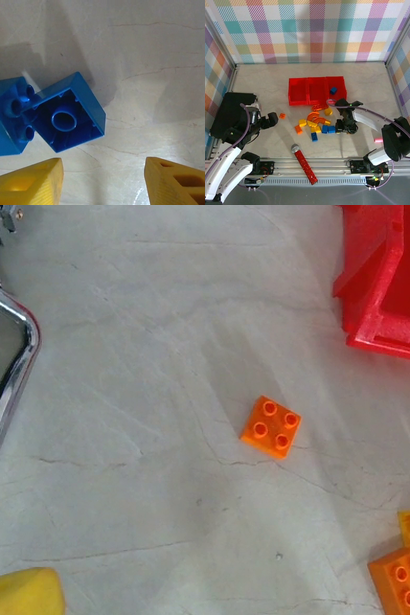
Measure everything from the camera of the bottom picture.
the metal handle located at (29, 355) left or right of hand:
Left.
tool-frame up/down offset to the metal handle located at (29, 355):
1.3 centimetres up.
